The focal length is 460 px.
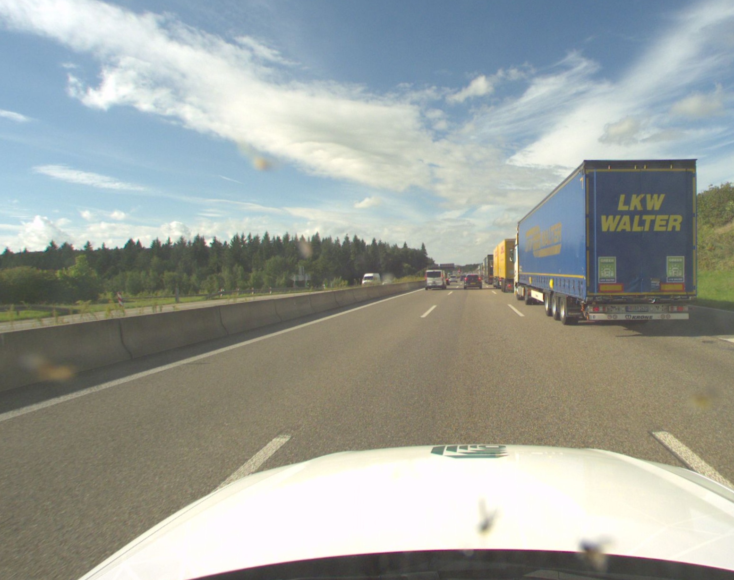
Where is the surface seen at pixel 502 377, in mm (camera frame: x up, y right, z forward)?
(-1268, 2007, 6457)

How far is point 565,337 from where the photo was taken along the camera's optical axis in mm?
9896

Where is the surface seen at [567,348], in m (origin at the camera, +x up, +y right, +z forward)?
(-1.15, 3.96, 8.43)

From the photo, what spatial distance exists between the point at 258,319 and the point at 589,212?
34.7 feet

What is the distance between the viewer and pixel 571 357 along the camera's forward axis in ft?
24.8

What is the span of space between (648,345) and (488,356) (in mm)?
3576

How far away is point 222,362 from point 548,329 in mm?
7561

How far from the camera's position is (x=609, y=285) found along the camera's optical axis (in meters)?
9.39

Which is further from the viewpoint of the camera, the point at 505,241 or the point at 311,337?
the point at 505,241

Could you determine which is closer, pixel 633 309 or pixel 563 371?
pixel 563 371

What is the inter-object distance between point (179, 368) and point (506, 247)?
88.1 feet

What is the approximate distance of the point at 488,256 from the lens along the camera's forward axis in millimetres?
57835

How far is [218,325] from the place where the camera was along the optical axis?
528 inches

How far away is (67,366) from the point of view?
885cm

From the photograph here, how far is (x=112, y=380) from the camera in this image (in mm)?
8331

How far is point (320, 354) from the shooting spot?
9575 millimetres

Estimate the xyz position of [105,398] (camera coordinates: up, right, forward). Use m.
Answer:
(-1.42, -3.35, 7.06)

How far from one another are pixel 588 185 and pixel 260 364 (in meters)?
7.74

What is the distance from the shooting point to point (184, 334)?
1205 cm

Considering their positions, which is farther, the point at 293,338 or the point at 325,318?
the point at 325,318

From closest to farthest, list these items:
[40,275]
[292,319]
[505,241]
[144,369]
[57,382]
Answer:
[57,382], [144,369], [292,319], [505,241], [40,275]

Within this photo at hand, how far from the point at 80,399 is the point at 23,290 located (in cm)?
4929

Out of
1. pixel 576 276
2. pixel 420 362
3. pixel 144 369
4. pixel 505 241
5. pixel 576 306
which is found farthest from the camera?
pixel 505 241
